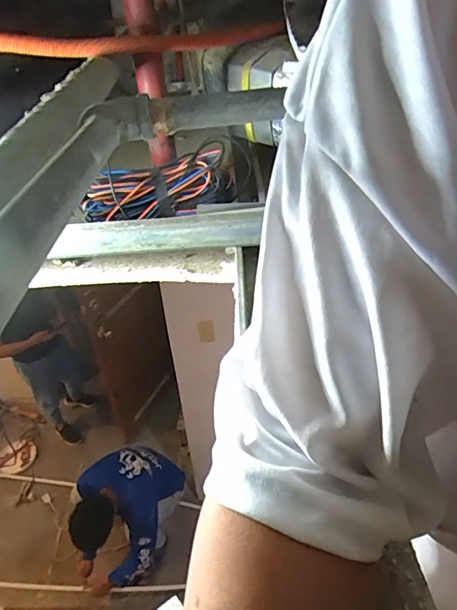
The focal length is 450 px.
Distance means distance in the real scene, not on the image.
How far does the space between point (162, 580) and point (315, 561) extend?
2.44 meters

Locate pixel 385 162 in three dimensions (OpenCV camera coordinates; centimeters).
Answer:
(5.3, -4.8, 15.3)

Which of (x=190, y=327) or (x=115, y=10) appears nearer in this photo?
(x=115, y=10)

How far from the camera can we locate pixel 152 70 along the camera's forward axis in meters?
0.65

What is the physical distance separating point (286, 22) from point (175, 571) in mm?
2432

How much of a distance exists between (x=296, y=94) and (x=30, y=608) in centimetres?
270.0

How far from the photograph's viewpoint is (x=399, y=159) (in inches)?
5.99

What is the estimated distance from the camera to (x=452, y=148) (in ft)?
0.46

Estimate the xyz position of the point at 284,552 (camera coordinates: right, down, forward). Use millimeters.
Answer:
(25, 111, 203)

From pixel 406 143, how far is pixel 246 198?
61.9 centimetres

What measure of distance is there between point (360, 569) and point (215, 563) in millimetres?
70

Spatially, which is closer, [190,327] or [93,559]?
[190,327]

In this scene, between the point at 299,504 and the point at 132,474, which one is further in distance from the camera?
the point at 132,474

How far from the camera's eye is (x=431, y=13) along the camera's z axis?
0.443ft

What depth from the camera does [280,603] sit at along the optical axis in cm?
19.3

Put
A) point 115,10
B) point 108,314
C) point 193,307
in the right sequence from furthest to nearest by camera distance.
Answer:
point 108,314 > point 193,307 > point 115,10

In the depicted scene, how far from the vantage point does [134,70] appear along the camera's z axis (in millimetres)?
620

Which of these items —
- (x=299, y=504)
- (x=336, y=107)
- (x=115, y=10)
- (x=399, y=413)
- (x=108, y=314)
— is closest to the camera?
(x=336, y=107)

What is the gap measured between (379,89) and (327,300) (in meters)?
0.08

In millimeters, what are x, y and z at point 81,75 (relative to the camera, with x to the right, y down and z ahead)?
(-155, -243, 480)

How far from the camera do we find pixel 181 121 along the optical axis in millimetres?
306

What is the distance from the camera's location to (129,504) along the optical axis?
2163mm

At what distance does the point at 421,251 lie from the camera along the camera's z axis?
0.504 ft
